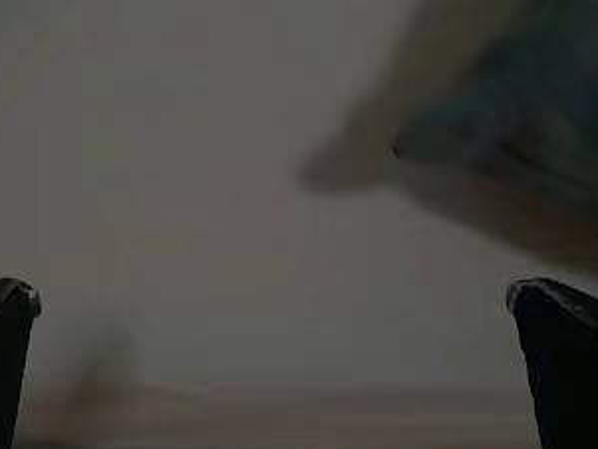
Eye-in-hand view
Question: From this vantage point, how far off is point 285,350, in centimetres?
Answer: around 28.4 cm

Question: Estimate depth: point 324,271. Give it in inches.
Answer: around 11.3 in

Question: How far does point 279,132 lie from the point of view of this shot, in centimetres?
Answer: around 29.8 cm

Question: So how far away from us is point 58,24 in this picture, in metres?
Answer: around 0.306 m

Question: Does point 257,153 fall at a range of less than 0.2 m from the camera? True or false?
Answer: false

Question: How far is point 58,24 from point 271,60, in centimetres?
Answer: around 8.4 cm

